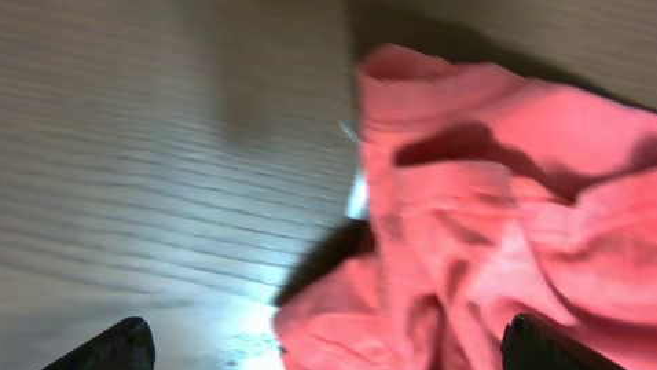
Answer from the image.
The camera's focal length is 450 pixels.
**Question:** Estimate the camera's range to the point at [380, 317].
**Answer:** The z-distance from the camera to the point at [380, 317] is 19 centimetres.

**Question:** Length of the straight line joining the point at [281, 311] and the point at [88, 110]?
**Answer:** The point at [88, 110] lies at a distance from the point at [281, 311] of about 12 centimetres.

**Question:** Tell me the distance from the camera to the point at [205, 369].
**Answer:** The point at [205, 369] lies at roughly 21 centimetres from the camera.

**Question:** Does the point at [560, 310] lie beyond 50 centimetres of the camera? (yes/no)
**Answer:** no

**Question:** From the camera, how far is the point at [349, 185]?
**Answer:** Looking through the camera, the point at [349, 185] is about 19 centimetres away.

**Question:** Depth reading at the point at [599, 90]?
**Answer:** Seen from the camera, the point at [599, 90] lies at a depth of 20 centimetres.

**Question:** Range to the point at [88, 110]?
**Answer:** The z-distance from the camera to the point at [88, 110] is 18 centimetres.

